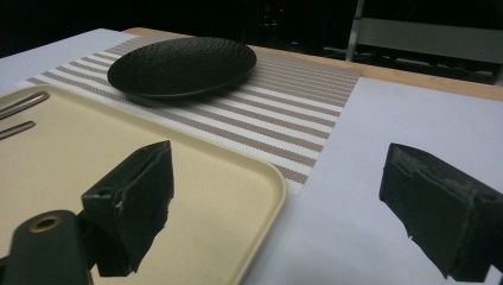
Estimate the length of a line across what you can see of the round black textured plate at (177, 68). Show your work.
Actual size ≈ 20.5 cm
Edge pixels: (108, 77), (256, 56)
Size in pixels = sqrt((256 - 108)^2 + (77 - 56)^2) = 149 px
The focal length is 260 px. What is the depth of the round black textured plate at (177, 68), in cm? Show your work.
Distance = focal length * actual size / size in pixels = 260 * 20.5 / 149 = 35.8 cm
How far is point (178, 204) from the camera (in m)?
0.202
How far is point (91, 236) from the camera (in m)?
0.063
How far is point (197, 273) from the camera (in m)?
0.161
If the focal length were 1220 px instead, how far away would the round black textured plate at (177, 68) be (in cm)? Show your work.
Distance = focal length * actual size / size in pixels = 1220 * 20.5 / 149 = 167.9 cm
